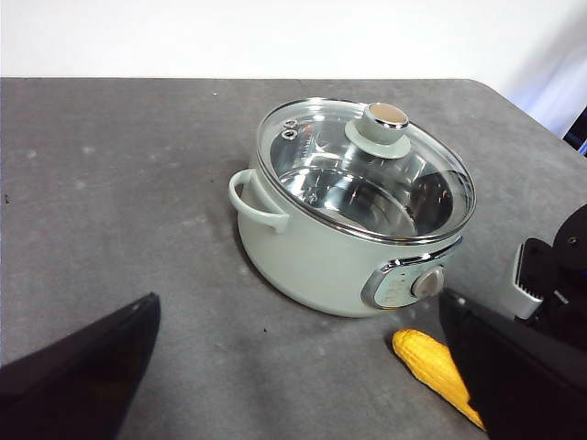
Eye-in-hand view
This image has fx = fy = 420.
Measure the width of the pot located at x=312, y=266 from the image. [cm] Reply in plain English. The breadth of the pot located at x=312, y=266 is about 20.4 centimetres.
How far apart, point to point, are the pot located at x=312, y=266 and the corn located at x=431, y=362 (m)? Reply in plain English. A straight line from the pot located at x=312, y=266 to the corn located at x=431, y=362 would be 0.147 metres long.
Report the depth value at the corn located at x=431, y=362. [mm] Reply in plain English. From the lens, the corn located at x=431, y=362 is about 399 millimetres away.
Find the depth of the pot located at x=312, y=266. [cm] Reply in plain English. The pot located at x=312, y=266 appears at a camera distance of 39.3 centimetres.
